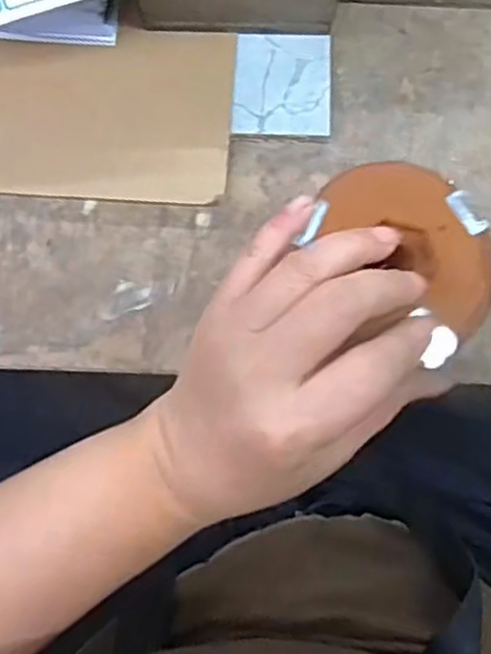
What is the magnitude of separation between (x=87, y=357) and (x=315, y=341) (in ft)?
0.540

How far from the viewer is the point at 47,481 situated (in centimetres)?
27.9

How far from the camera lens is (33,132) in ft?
1.197

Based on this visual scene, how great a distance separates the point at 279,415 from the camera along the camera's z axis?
0.230 meters

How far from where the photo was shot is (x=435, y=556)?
36.2 centimetres

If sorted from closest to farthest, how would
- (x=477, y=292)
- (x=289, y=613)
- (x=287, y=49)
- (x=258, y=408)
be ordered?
(x=258, y=408), (x=477, y=292), (x=289, y=613), (x=287, y=49)

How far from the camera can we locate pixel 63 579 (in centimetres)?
27.0

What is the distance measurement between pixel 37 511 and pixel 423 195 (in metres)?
0.189

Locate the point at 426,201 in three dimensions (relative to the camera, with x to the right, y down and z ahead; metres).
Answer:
(0.071, -0.050, 0.264)

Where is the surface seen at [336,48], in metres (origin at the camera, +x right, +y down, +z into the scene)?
(0.051, -0.156, 0.366)

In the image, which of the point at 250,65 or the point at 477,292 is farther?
the point at 250,65

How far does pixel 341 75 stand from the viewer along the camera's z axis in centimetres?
36.5

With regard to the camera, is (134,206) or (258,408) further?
(134,206)

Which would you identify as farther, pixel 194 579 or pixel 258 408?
pixel 194 579

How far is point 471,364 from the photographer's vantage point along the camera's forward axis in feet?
1.164

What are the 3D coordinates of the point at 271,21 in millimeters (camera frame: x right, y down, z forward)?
(14, -160, 341)

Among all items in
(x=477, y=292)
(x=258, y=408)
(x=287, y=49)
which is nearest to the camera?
(x=258, y=408)

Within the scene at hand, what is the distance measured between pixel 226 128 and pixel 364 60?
0.290ft

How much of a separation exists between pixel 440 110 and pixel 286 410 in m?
0.218

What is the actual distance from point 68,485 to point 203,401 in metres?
0.066

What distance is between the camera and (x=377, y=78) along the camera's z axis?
0.365m

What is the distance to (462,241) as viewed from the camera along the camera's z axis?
0.262 m

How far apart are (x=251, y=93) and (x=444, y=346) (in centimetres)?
18.0
